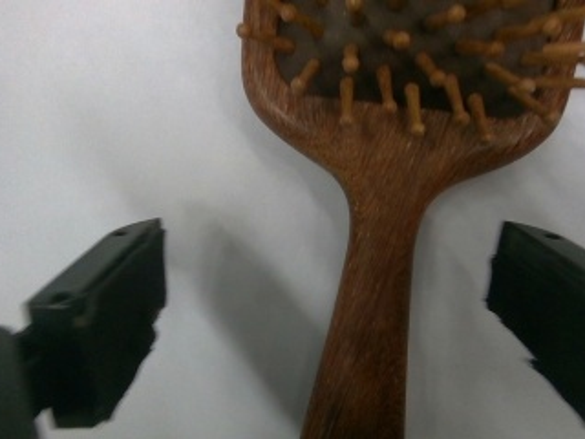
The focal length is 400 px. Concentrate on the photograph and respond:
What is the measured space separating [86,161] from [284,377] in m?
0.084

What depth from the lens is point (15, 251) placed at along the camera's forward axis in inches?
4.42

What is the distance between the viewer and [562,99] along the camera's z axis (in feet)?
0.290

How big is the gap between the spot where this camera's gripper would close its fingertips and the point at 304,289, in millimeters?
14

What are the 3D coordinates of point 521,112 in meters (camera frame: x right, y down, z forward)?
(0.053, -0.025, 0.093)

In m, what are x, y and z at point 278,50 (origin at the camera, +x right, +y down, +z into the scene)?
(-0.003, -0.040, 0.093)

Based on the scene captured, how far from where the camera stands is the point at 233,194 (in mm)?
112

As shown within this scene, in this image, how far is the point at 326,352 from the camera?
0.343 feet

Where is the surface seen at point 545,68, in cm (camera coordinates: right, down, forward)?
(5.6, -3.4, 8.9)

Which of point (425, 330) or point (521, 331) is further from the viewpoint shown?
point (425, 330)

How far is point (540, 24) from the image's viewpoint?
77 millimetres

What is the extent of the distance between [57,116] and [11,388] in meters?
0.085

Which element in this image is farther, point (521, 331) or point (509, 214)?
point (509, 214)

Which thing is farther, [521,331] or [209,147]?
[209,147]

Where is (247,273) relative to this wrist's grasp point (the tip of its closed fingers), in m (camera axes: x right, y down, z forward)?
(-0.020, 0.009, 0.001)

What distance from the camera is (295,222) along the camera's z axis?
11.3 cm

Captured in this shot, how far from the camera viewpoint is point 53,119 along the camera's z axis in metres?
0.110

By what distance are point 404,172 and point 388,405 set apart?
0.195 feet

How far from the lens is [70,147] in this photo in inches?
4.34

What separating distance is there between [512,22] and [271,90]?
0.055 m

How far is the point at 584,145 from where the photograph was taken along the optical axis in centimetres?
11.3

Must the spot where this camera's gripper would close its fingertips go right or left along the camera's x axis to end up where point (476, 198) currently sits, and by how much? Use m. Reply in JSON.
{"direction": "right", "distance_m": 0.045}

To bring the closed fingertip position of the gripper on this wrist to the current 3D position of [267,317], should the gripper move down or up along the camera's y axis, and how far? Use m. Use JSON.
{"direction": "down", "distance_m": 0.022}

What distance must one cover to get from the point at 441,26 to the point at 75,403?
97mm

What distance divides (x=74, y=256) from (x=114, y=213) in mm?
18
